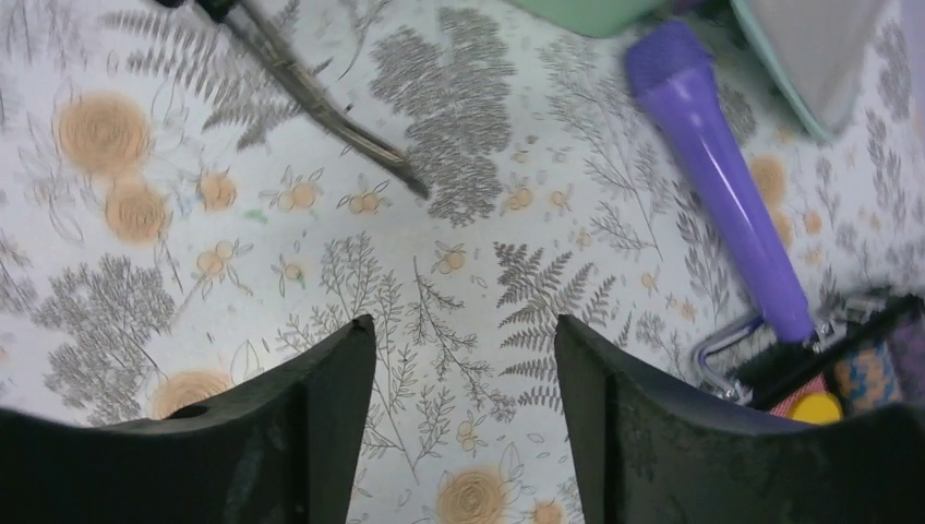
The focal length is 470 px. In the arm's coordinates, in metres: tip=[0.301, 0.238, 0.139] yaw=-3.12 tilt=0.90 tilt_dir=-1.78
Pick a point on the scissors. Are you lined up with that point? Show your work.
Scissors: pixel (328, 115)
Going straight down, the gripper lands at: (404, 297)
Error right in the image ~ -0.043 m
Error up in the image ~ 0.103 m
Image right, in the arm's axes = (cos(yaw), sin(yaw)) = (cos(-3.12), sin(-3.12)) = (-1.000, -0.022)
Image up, in the arm's axes = (-sin(yaw), cos(yaw)) = (0.022, -1.000)
Move = error right * image right + error up * image up = -0.043 * (-1.000, -0.022) + 0.103 * (0.022, -1.000) = (0.045, -0.102) m
Goal = tip + move = (0.301, 0.238) + (0.045, -0.102) = (0.346, 0.136) m
Distance to move = sqrt(0.045**2 + (-0.102)**2) = 0.111 m
Lined up (within 0.02 m)? 0.111 >= 0.02, so no
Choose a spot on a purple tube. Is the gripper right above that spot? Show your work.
Purple tube: pixel (669, 64)
Going straight down, the gripper lands at: (404, 297)
Error right in the image ~ 0.152 m
Error up in the image ~ 0.136 m
Image right, in the arm's axes = (cos(yaw), sin(yaw)) = (cos(-3.12), sin(-3.12)) = (-1.000, -0.022)
Image up, in the arm's axes = (-sin(yaw), cos(yaw)) = (0.022, -1.000)
Move = error right * image right + error up * image up = 0.152 * (-1.000, -0.022) + 0.136 * (0.022, -1.000) = (-0.149, -0.139) m
Goal = tip + move = (0.301, 0.238) + (-0.149, -0.139) = (0.152, 0.099) m
Distance to move = sqrt((-0.149)**2 + (-0.139)**2) = 0.204 m
Lined up (within 0.02 m)? 0.204 >= 0.02, so no
